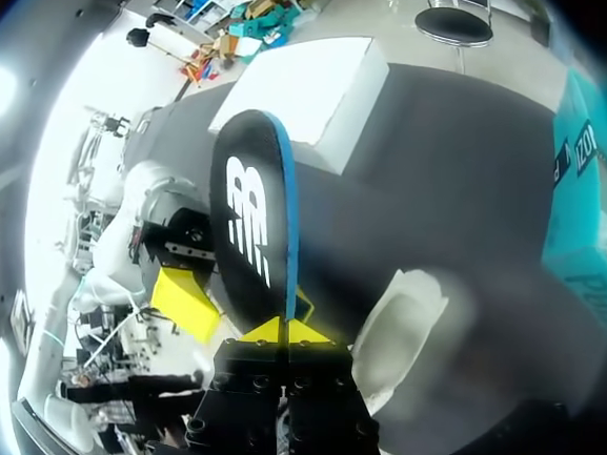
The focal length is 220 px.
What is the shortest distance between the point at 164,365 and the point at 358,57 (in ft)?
10.574

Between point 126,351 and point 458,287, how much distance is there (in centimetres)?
335.6

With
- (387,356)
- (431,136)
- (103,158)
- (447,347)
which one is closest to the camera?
(387,356)

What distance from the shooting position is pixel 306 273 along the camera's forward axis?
15.39 inches

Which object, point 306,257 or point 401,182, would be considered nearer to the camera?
point 401,182

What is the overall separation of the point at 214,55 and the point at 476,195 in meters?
4.586

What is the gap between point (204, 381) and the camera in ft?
5.096

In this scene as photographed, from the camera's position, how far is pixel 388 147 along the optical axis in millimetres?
353

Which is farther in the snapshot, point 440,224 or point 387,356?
point 440,224

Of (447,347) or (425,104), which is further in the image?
(425,104)

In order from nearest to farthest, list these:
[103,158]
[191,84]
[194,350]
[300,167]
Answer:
[300,167]
[194,350]
[103,158]
[191,84]

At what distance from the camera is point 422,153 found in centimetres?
31.8

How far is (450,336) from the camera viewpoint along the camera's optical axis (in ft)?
0.784

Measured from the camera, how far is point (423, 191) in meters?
0.308

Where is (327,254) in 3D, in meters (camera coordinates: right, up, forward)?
(0.041, -0.046, 0.377)

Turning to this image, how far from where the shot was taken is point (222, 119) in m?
0.491

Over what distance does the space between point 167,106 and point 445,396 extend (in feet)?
6.970

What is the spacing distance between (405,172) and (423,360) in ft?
0.967

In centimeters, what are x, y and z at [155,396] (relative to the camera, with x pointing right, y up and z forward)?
(-105.9, -123.3, 98.4)

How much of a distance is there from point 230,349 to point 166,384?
1.942 metres

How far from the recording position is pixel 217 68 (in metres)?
2.749

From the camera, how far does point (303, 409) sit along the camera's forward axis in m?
0.054

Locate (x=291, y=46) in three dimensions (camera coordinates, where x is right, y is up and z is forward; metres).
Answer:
(-0.019, 0.452, 0.418)
